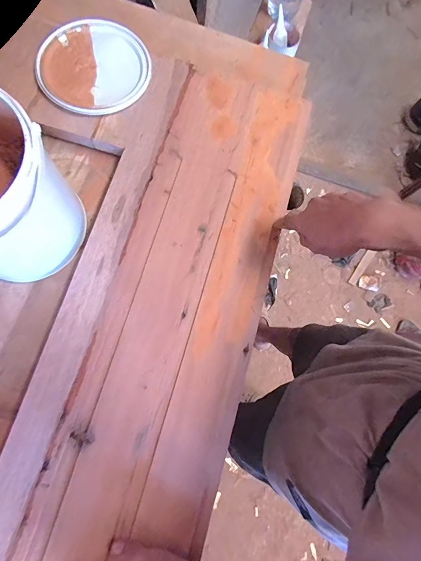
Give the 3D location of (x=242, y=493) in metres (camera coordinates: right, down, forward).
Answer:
(0.128, 0.860, 1.268)

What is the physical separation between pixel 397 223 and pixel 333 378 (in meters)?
0.280

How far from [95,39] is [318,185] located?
4.406 feet

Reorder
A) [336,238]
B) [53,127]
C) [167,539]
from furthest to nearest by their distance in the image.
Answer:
1. [53,127]
2. [167,539]
3. [336,238]

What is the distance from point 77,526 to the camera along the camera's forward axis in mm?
377

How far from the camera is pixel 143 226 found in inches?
18.22

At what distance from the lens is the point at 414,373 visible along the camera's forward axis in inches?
16.13

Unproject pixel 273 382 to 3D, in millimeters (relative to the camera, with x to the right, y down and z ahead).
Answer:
(275, 444, 1371)

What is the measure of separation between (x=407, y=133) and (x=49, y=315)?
2.110 m

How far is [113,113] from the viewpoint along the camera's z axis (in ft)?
1.627

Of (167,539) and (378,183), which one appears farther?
(378,183)

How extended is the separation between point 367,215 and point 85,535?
0.482 meters

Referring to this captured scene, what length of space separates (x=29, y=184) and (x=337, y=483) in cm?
49.3

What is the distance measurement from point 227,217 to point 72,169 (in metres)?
0.266

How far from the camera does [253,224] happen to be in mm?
474

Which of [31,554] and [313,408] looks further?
[313,408]

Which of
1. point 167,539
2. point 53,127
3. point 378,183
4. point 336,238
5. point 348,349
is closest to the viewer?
point 336,238

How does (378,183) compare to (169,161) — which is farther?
(378,183)

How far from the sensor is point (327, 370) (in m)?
0.525

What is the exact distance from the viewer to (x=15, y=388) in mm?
432

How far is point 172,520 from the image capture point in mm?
383

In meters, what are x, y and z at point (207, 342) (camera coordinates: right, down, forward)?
(-0.004, 0.087, 0.441)

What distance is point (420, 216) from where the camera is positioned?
11.71 inches
